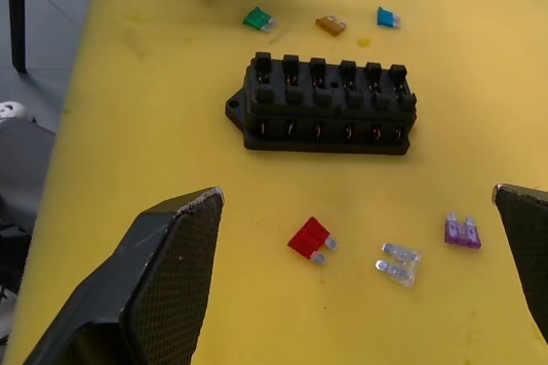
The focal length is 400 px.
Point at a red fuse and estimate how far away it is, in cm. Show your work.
Position in the image: (311, 236)
Endpoints: (303, 254), (326, 229)
Size in pixels = √((326 − 303)² + (254 − 229)²) = 34 px
Actual size ≈ 1.6 cm
Depth = focal length × actual size ÷ size in pixels = 400 × 1.6 ÷ 34 = 18.8 cm
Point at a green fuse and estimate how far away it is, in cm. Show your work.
Position in the image: (261, 21)
Endpoints: (248, 14), (270, 28)
Size in pixels = √((270 − 248)² + (28 − 14)²) = 26 px
Actual size ≈ 1.8 cm
Depth = focal length × actual size ÷ size in pixels = 400 × 1.8 ÷ 26 = 27.7 cm
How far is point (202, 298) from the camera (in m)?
0.086
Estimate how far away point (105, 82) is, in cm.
22.6
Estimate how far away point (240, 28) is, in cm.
27.5
